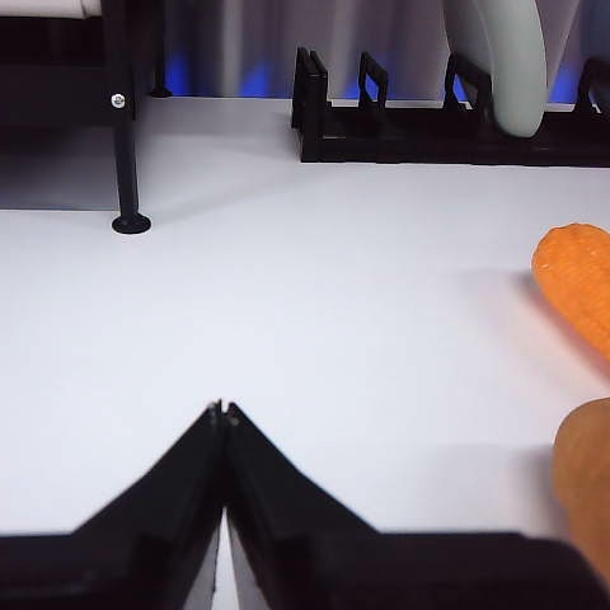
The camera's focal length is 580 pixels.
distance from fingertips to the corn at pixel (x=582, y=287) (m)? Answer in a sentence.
The corn at pixel (x=582, y=287) sits 0.26 m from the gripper's fingertips.
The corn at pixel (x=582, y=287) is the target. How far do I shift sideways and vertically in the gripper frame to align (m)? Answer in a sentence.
To line the gripper up with the corn at pixel (x=582, y=287) in its own frame, it should move 0.19 m to the right and 0.03 m down.
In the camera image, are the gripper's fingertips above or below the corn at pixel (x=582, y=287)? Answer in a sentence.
The gripper's fingertips appear below the corn at pixel (x=582, y=287) in the camera image.
